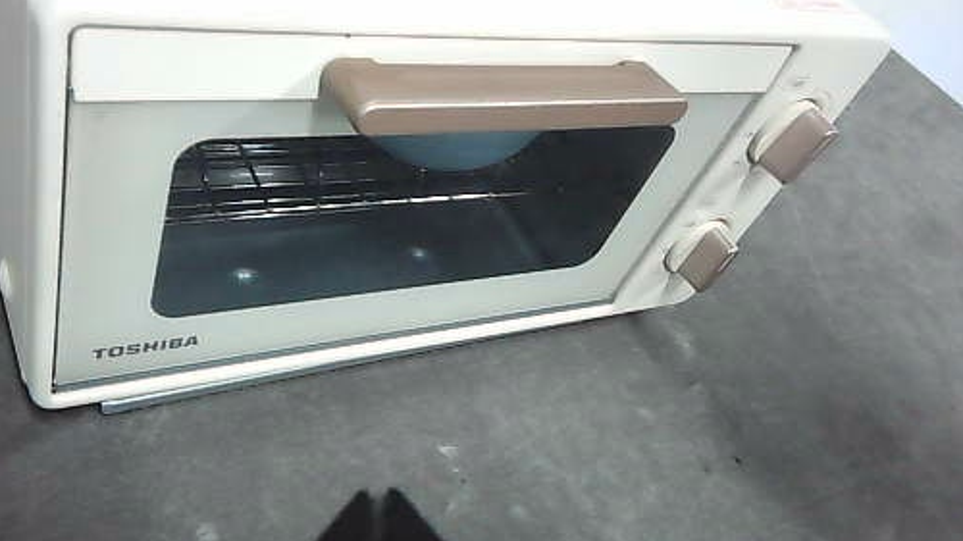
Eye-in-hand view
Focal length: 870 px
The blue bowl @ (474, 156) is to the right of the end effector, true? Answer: Yes
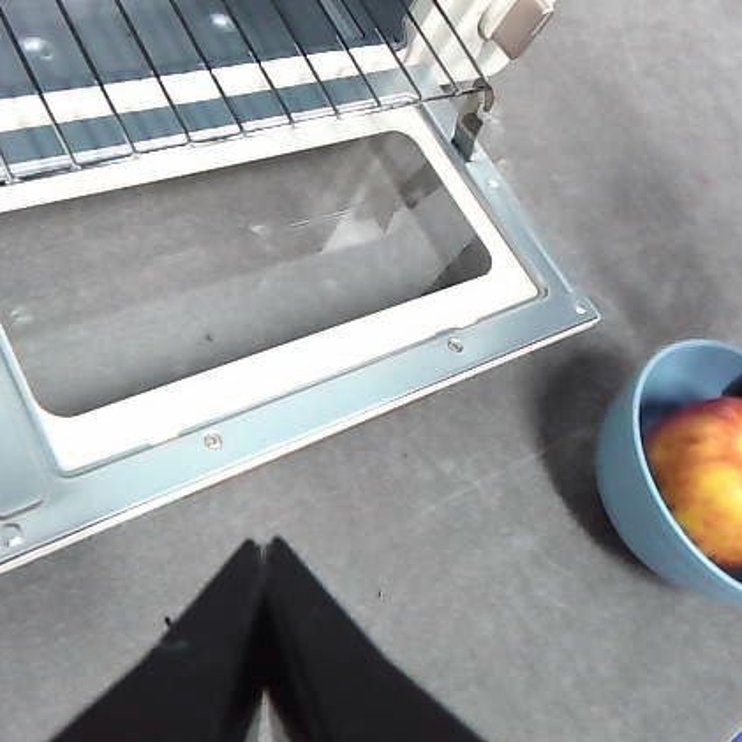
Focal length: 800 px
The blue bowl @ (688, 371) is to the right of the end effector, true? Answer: Yes
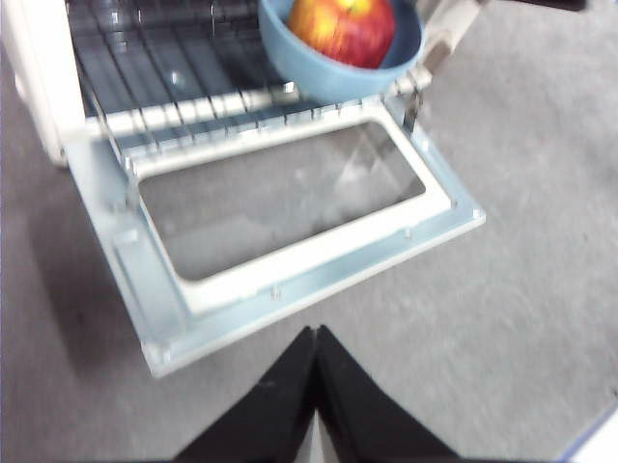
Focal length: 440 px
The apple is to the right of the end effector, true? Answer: Yes
